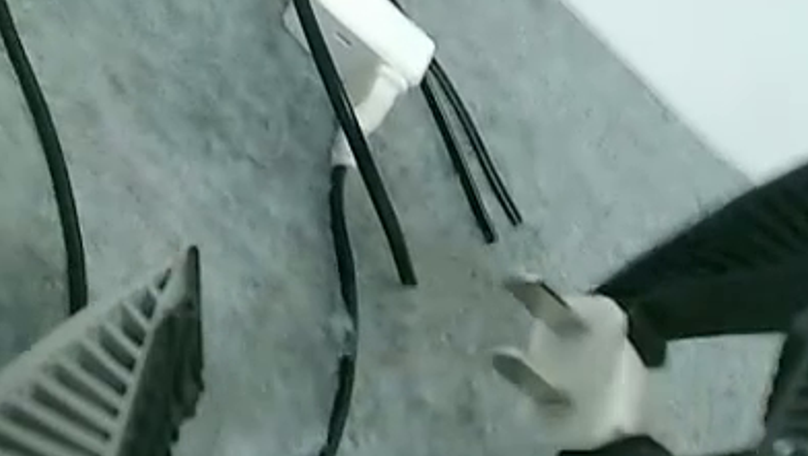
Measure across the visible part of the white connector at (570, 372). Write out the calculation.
Physical span ≈ 2.4 cm
Opposite edges: (567, 449), (574, 296)
Apparent span = sqrt((574 - 567)^2 + (449 - 296)^2) = 153 px
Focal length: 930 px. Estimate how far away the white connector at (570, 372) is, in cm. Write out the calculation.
Depth = focal length * physical span / apparent span = 930 * 2.4 / 153 = 14.6 cm
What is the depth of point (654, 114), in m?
0.613
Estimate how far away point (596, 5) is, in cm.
57.0
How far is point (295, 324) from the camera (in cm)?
26.7
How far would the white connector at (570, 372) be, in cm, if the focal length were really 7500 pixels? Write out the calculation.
Depth = focal length * physical span / apparent span = 7500 * 2.4 / 153 = 117.6 cm
